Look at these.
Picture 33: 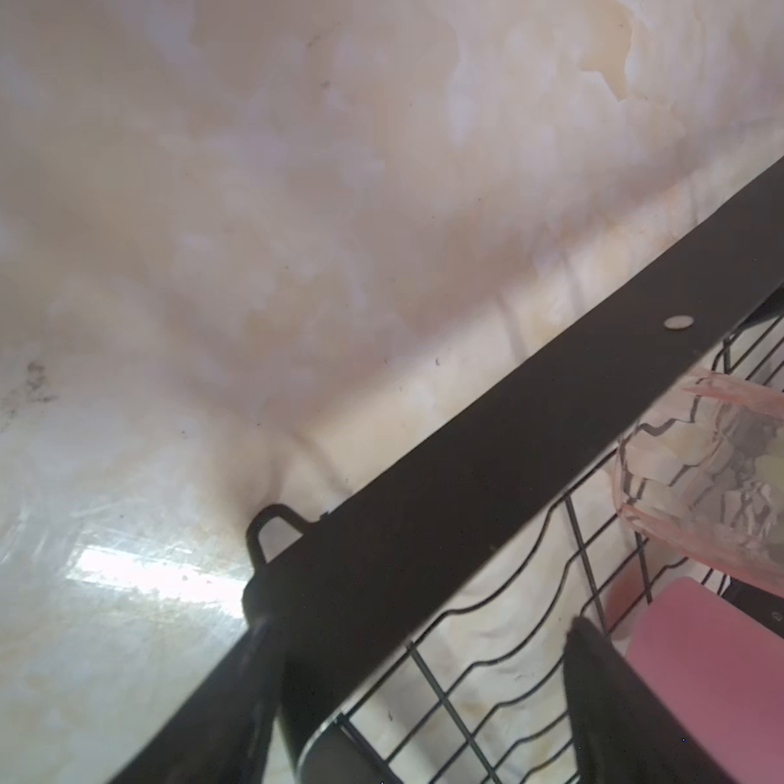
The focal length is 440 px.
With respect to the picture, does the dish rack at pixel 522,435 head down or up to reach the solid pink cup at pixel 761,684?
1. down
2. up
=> 1.
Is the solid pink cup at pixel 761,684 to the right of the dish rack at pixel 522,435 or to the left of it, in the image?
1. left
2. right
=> 2.
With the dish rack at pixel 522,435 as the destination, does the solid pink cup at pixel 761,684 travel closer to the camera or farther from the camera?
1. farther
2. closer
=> 2.
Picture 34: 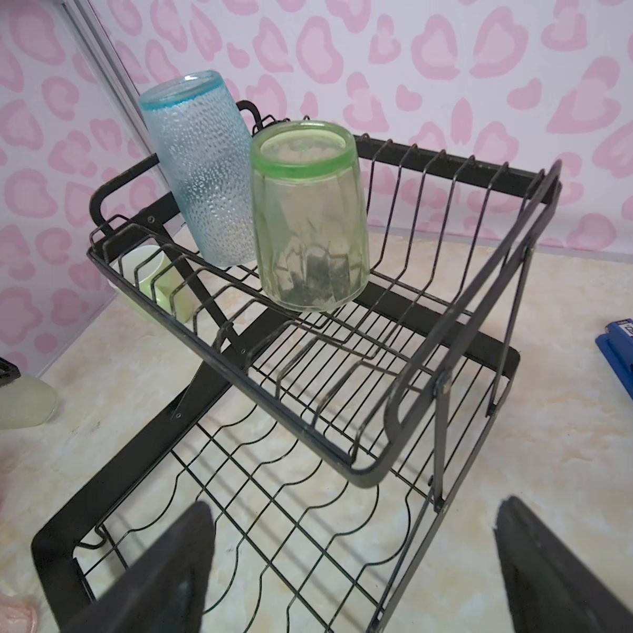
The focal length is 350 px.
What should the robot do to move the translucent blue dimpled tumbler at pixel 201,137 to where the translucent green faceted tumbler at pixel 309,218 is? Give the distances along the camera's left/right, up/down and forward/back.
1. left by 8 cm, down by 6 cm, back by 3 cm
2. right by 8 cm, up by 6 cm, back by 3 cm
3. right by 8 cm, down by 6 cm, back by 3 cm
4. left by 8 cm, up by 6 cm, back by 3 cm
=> 3.
